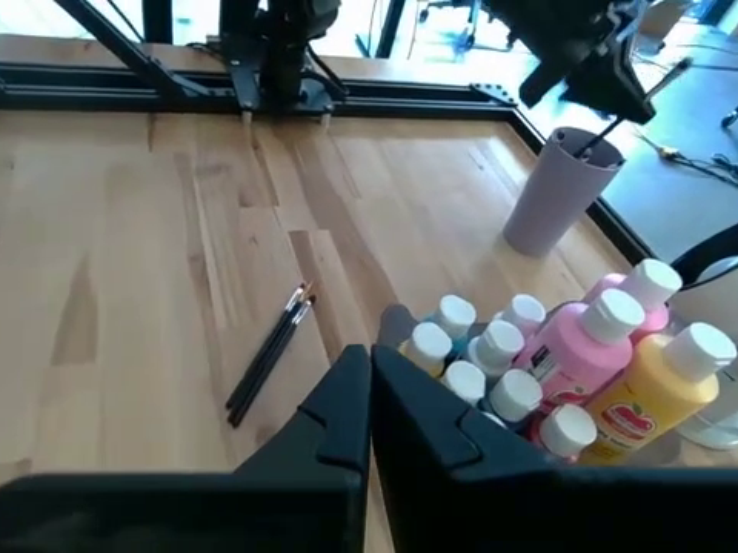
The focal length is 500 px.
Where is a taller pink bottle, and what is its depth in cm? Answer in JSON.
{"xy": [575, 354], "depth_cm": 29.7}
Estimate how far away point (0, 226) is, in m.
0.450
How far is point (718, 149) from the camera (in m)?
2.874
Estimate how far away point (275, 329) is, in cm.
42.9
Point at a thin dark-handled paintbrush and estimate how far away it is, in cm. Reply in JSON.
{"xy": [237, 413], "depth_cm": 37.2}
